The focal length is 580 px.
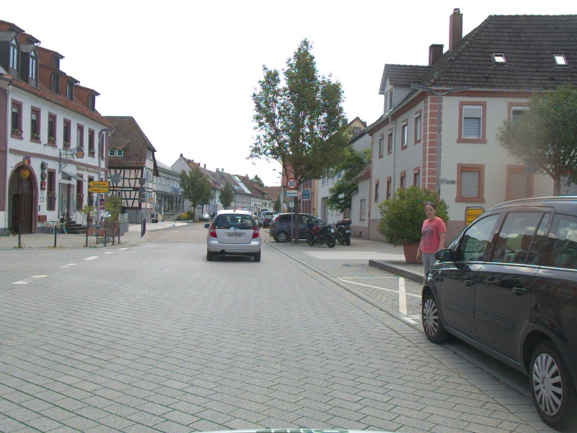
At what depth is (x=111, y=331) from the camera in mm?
7251

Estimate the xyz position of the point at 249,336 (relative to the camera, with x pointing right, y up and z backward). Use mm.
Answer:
(-477, -1404, -7160)

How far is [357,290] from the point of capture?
11349 millimetres

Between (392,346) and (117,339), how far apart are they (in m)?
3.21

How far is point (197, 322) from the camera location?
805 cm

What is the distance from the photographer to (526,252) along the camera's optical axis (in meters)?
4.88

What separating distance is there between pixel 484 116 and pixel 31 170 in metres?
24.9

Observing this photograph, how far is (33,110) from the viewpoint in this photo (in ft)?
110

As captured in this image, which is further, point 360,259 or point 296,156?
point 296,156

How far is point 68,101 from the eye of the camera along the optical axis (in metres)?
39.5

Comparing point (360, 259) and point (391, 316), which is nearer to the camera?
point (391, 316)

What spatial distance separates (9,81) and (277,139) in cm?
1407

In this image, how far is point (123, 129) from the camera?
7145 cm

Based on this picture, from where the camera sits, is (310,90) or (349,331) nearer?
(349,331)

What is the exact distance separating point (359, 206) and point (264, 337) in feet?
121

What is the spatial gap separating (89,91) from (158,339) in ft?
136

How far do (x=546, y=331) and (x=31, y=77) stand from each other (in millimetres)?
35066

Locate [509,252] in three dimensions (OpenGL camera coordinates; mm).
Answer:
(1964, -309, -5254)

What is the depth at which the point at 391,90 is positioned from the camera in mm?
35648

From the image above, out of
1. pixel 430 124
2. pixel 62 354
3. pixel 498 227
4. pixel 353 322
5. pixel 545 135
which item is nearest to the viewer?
pixel 498 227

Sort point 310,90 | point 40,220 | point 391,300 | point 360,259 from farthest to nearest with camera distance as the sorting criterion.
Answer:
point 40,220 > point 310,90 > point 360,259 > point 391,300

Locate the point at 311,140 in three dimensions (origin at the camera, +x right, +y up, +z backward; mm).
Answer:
(1094, 3529, -28426)

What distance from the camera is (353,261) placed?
18578 mm
